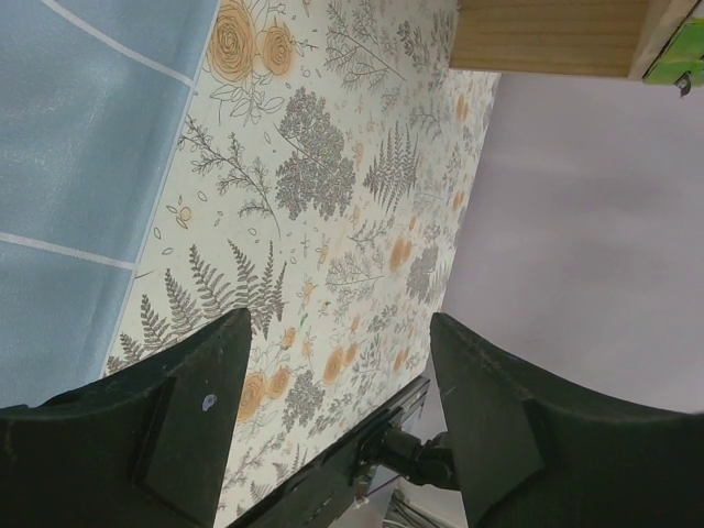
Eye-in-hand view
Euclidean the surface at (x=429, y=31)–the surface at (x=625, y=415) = 48.9 cm.
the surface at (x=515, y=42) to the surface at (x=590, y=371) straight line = 63.0 cm.
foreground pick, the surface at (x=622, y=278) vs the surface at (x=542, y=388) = The surface at (x=542, y=388).
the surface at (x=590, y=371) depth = 83.0 cm.
